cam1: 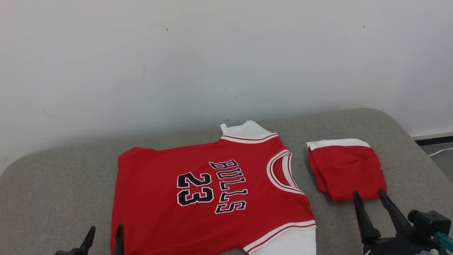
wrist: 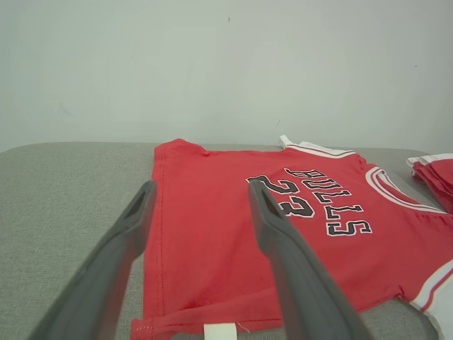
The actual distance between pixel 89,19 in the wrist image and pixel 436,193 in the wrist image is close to 724 mm.
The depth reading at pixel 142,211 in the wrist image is 83 mm.
